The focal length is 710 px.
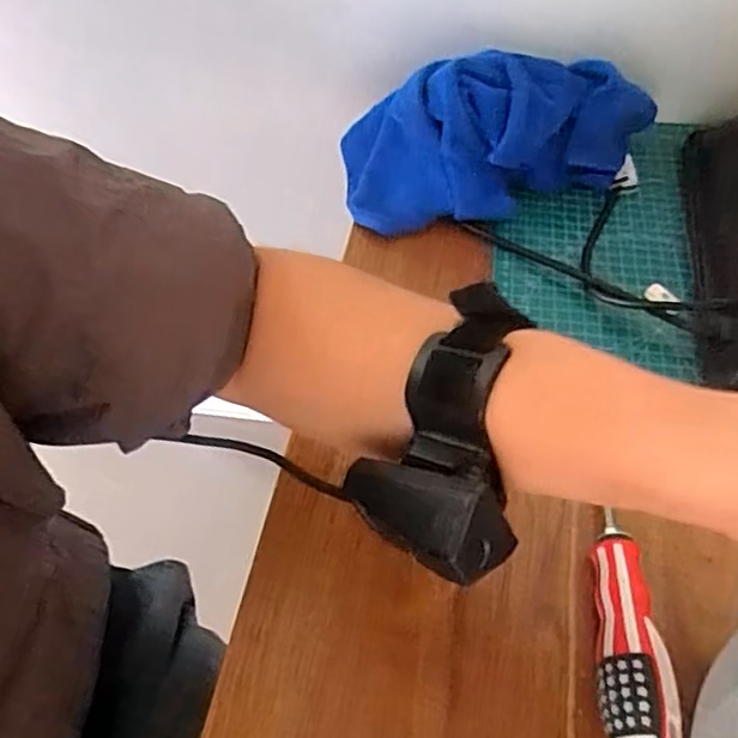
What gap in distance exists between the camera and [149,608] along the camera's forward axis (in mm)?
529

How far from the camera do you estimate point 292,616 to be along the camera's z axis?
375mm

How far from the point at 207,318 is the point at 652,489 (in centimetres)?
18.9

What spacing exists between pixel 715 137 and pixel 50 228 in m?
0.514

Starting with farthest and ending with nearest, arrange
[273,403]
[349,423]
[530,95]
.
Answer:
[530,95], [273,403], [349,423]

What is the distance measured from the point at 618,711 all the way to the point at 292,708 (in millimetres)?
154

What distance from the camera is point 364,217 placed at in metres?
0.561

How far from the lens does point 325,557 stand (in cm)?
38.8

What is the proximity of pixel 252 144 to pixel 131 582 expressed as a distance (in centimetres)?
48.6

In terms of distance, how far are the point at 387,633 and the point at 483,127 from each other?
36.1 centimetres

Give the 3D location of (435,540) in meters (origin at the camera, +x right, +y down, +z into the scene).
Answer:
(0.023, 0.060, 0.249)

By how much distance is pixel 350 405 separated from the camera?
305 millimetres

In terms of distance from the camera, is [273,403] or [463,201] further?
[463,201]

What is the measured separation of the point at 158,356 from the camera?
302mm

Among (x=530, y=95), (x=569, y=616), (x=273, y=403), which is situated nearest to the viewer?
(x=273, y=403)

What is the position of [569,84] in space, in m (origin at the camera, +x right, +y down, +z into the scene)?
(0.151, -0.214, 0.537)

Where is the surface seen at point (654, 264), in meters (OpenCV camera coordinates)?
(0.214, -0.079, 0.535)

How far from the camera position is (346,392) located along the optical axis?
0.306 meters

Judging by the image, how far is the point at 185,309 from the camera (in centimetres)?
30.1

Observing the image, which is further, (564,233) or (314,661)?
(564,233)

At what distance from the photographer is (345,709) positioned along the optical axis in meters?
0.350

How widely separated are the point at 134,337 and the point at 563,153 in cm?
38.4

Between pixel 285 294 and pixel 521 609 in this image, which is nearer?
pixel 285 294
